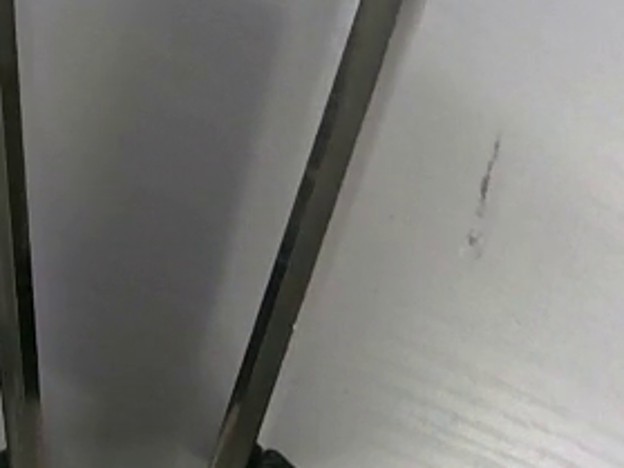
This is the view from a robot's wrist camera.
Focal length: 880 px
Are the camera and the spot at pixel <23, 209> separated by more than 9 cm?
Yes.
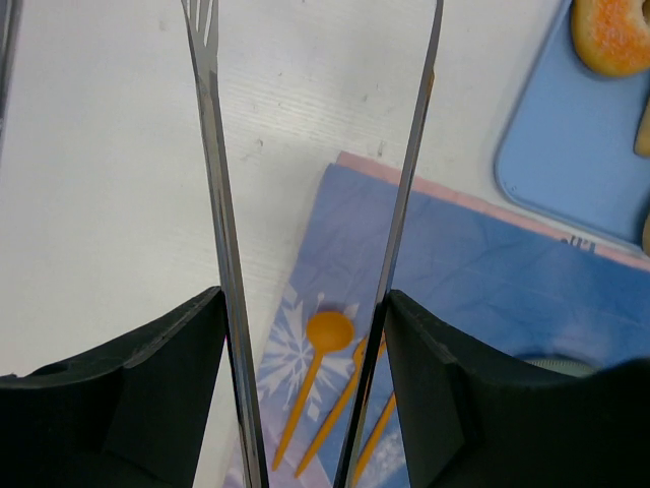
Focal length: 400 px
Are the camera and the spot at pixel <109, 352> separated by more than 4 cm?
Yes.
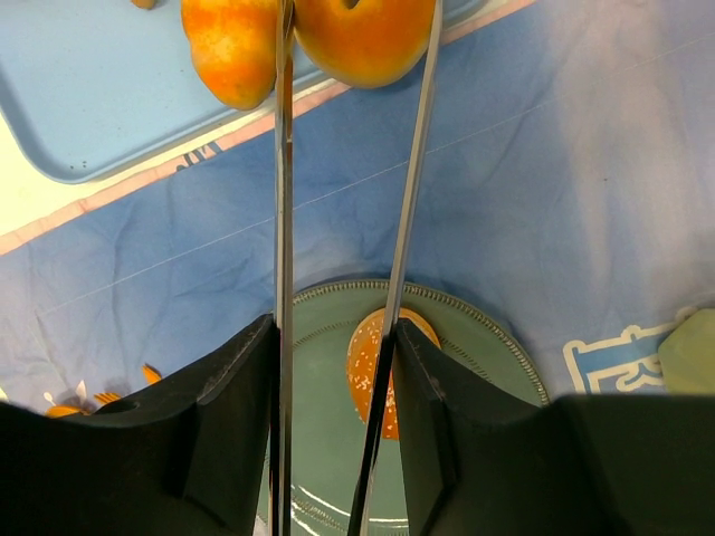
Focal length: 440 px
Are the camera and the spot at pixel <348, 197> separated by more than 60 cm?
No.
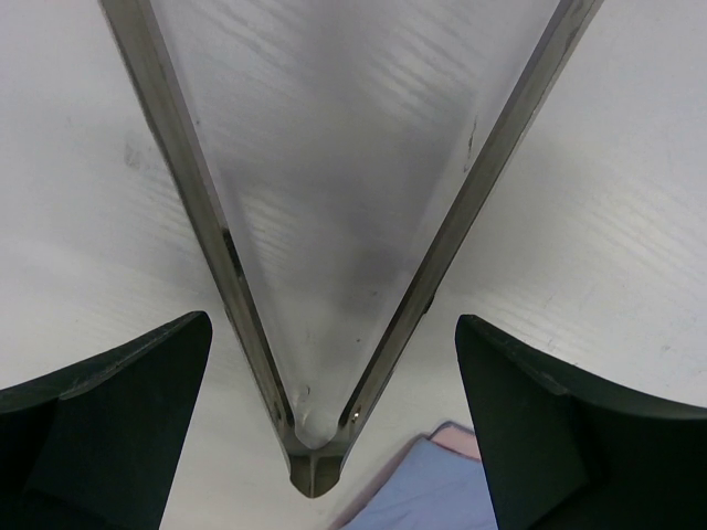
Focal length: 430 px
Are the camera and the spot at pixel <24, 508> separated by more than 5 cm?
Yes.
